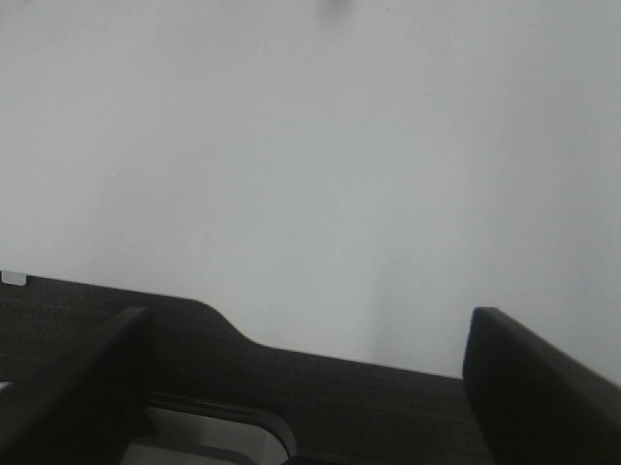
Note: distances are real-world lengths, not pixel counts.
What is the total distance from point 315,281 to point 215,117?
15.1 cm

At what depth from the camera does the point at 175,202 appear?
1.205 ft

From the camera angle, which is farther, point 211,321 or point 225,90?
point 225,90

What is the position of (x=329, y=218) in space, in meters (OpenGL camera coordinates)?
(0.014, -0.002, -0.358)

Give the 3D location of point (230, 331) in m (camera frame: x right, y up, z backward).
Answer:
(-0.057, -0.083, -0.345)

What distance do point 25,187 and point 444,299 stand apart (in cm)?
32.5

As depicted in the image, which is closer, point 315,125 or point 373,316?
point 373,316

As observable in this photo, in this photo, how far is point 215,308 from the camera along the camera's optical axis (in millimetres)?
348

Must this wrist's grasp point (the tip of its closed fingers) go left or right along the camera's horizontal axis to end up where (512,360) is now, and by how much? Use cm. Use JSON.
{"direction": "right", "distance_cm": 4.0}

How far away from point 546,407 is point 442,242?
0.269m

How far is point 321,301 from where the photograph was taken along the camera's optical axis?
0.345 metres

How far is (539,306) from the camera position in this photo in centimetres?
33.6

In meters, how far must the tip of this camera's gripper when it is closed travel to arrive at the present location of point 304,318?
0.226

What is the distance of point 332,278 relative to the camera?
34.8 cm

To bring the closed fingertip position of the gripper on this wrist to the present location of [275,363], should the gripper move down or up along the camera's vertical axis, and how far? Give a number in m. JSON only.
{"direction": "down", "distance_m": 0.073}

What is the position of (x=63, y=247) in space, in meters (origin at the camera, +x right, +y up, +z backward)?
(-0.184, -0.024, -0.364)

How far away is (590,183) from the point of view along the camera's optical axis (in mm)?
353

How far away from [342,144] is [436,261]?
111 millimetres

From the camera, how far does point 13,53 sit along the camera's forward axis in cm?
40.6

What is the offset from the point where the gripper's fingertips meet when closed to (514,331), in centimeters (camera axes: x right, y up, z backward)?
(4.3, 0.7, 1.6)

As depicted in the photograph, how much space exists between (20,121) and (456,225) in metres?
0.348

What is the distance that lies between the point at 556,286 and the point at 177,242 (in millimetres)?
271

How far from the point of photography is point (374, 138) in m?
0.371

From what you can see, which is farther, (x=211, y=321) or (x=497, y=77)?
(x=497, y=77)

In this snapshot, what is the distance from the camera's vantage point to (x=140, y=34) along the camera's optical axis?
40.3 cm
